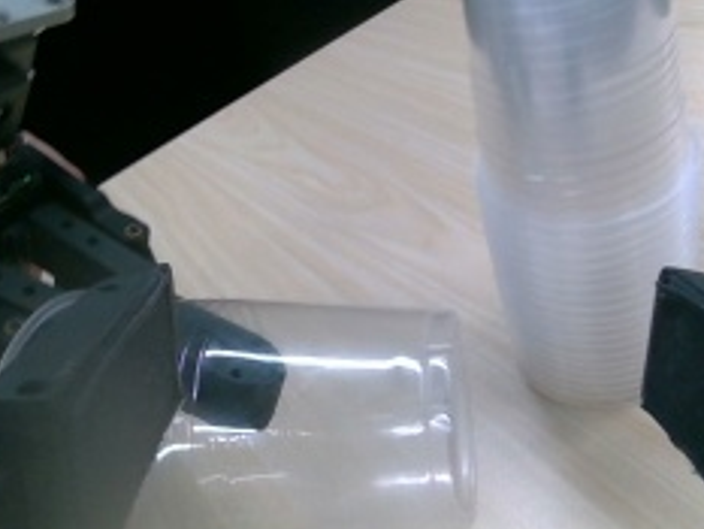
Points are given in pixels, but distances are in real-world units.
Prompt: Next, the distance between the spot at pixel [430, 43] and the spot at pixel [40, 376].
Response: Approximately 51.3 centimetres.

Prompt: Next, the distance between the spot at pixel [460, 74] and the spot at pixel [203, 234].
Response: Approximately 21.8 centimetres.

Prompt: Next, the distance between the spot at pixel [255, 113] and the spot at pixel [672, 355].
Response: Approximately 48.8 centimetres.

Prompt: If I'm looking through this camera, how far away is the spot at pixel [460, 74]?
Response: That's 47.9 centimetres.

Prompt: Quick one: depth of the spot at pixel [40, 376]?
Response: Roughly 6.8 centimetres.

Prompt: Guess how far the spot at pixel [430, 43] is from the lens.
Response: Approximately 53.4 centimetres.

